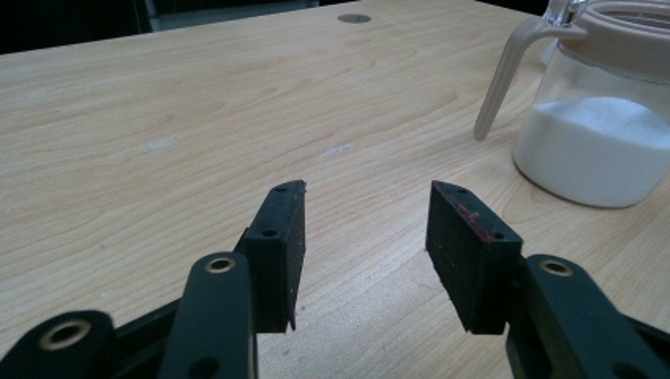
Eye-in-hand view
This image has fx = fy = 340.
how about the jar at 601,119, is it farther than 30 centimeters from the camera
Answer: No
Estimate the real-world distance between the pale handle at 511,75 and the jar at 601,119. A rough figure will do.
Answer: 5 centimeters
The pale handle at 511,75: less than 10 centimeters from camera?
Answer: No
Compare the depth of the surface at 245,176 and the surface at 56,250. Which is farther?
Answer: The surface at 245,176
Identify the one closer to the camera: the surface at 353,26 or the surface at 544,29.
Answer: The surface at 544,29
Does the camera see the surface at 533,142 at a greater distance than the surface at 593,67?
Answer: Yes
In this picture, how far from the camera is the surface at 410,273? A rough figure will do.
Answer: 16 centimeters
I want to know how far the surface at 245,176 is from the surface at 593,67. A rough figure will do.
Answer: 20 centimeters
